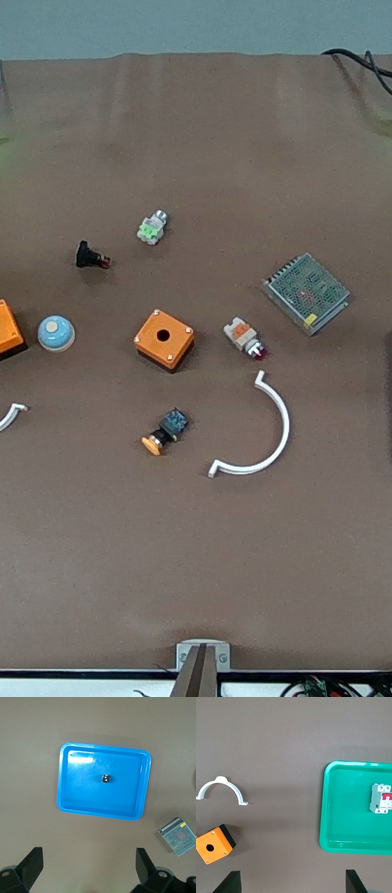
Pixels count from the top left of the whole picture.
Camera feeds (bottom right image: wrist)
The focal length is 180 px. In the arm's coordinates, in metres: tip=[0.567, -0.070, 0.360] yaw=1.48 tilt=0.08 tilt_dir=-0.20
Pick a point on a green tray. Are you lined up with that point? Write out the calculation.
Green tray: at (350, 830)
Going straight down, the gripper lands at: (301, 804)
Error right in the image ≈ 0.148 m
Error up in the image ≈ -0.083 m
Image right, in the arm's axes = (cos(yaw), sin(yaw)) = (cos(1.48), sin(1.48)) = (0.091, 0.996)
Image up, in the arm's axes = (-sin(yaw), cos(yaw)) = (-0.996, 0.091)
Move = error right × image right + error up × image up = 0.148 × (0.091, 0.996) + (-0.083) × (-0.996, 0.091) = (0.096, 0.140) m
New position = tip + move = (0.567, -0.070) + (0.096, 0.140) = (0.663, 0.070) m
Length of the move = √(0.096² + 0.140²) = 0.170 m
Lined up (within 0.02 m)? 0.170 ≥ 0.02, so no
